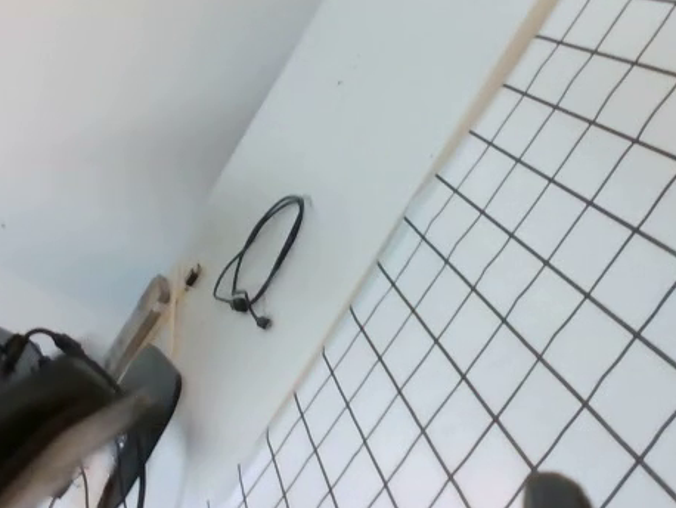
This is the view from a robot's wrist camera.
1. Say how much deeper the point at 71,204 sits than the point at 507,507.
Seen from the camera, the point at 71,204 lies further off than the point at 507,507 by about 29.3 inches.
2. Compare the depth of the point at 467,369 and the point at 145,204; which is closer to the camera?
For the point at 467,369 versus the point at 145,204, closer to the camera is the point at 467,369.
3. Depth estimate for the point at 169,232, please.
From the viewpoint of this photo, the point at 169,232 is 48.2 inches away.
